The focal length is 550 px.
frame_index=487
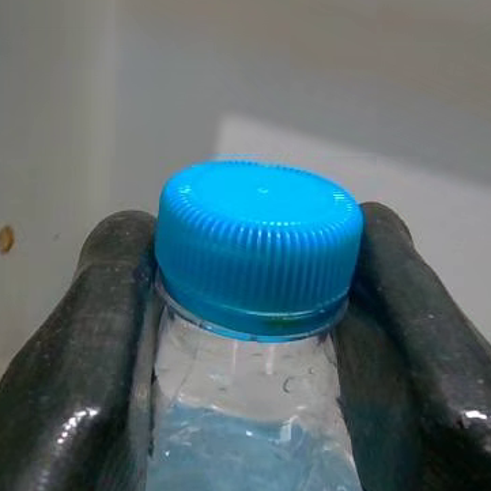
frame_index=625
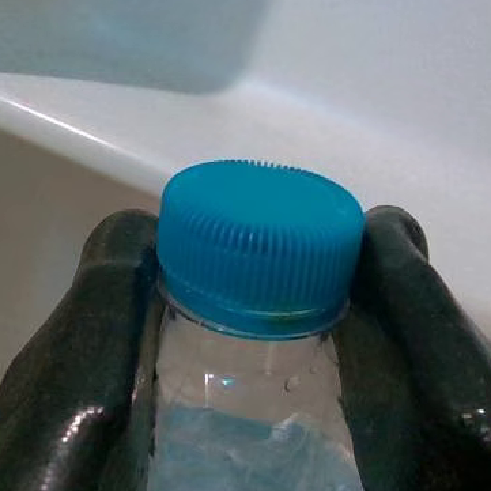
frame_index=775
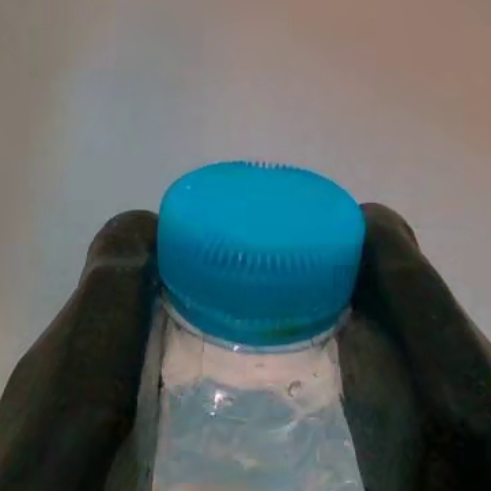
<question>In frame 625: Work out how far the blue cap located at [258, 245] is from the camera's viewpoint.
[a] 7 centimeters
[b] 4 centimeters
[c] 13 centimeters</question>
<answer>a</answer>
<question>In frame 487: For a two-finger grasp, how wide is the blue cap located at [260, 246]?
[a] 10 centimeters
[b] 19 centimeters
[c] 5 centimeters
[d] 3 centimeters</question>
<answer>d</answer>
